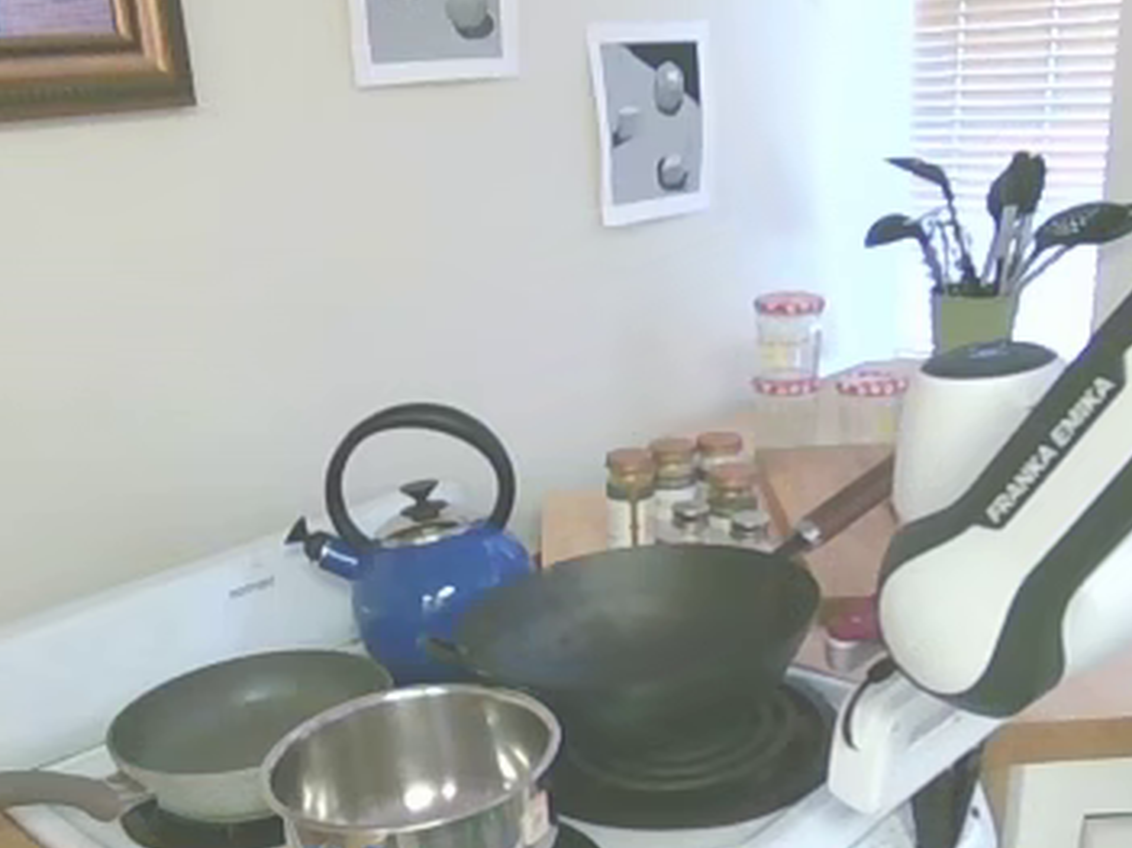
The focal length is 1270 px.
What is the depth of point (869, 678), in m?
0.697
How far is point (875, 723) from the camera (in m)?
0.702
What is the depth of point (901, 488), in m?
0.689
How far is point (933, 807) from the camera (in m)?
0.803
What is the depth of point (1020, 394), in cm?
62.9
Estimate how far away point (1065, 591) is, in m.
0.528
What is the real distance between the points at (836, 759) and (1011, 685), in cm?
17.9
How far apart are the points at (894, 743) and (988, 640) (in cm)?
16.7
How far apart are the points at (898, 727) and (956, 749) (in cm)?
7.8
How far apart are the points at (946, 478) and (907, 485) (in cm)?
2.6
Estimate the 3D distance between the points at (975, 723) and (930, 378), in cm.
22.9
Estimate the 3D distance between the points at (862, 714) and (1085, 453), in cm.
24.2
